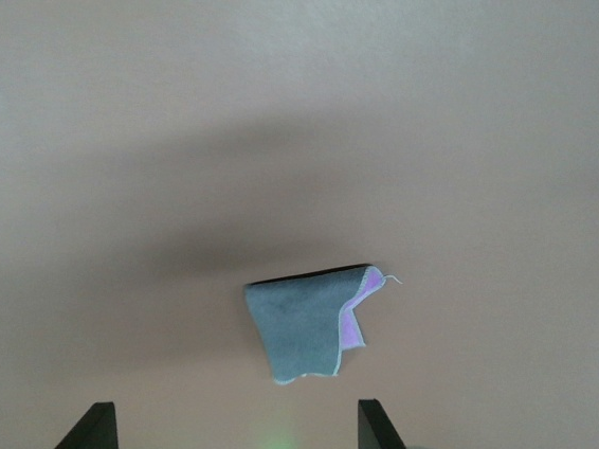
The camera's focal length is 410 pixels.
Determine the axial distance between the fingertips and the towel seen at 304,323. about 31.8 cm
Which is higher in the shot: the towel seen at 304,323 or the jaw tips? the towel seen at 304,323
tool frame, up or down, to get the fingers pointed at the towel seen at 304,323 down
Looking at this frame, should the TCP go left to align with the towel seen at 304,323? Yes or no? no
